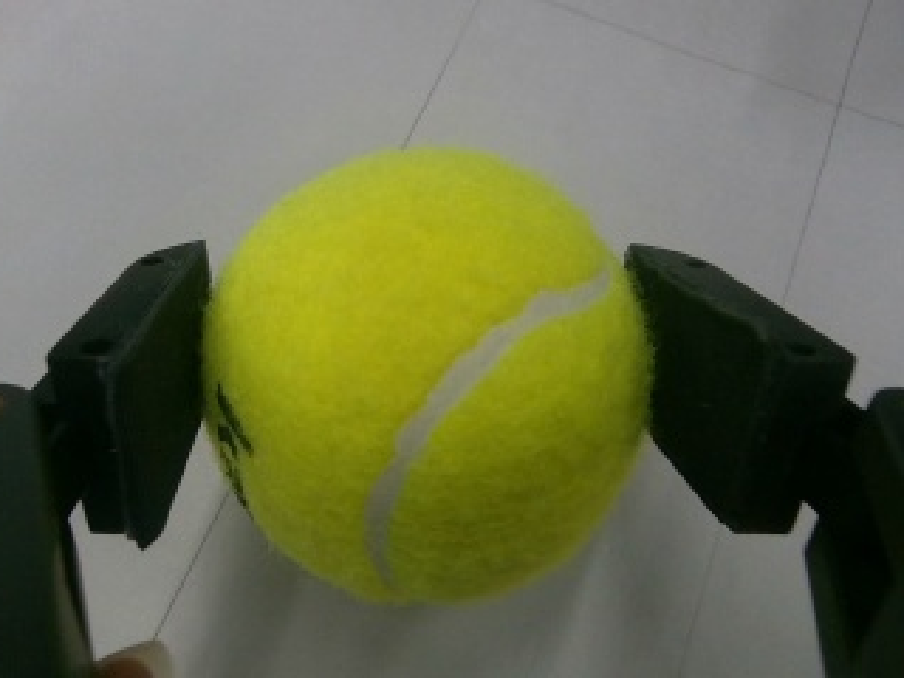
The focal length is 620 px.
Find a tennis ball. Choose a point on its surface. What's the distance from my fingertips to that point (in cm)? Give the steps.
Where the fingertips would meet: at (402, 312), depth ≈ 10.8 cm
Tennis ball: at (427, 357), depth ≈ 6.8 cm
Forward = object depth − fingertip depth = 6.8 − 10.8 = -4.0 cm
Right of the fingertips ≈ 0.1 cm
Down from the fingertips ≈ 0.7 cm
Distance = √(forward² + right² + down²) = √((-4.0)² + 0.1² + 0.7²) = 4.1 cm
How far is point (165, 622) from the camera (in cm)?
11.6
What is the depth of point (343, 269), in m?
0.07
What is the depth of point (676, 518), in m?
0.12
